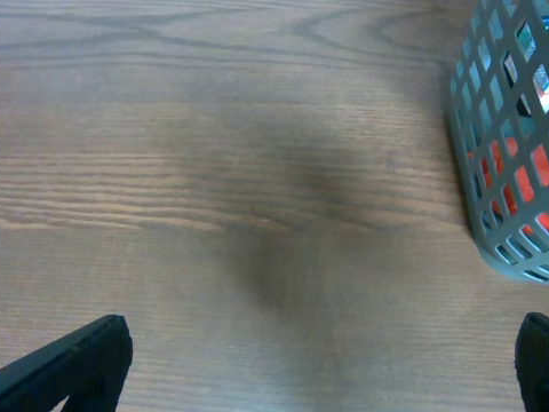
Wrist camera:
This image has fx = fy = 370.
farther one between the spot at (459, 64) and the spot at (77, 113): the spot at (77, 113)
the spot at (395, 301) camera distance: 12 in
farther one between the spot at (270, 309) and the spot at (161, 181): the spot at (161, 181)
